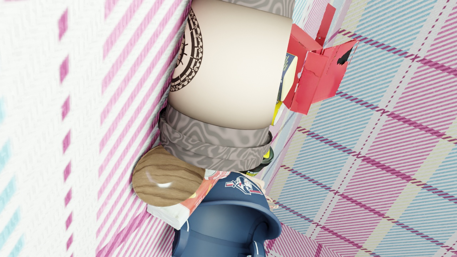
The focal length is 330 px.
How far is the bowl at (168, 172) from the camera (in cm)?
53.4
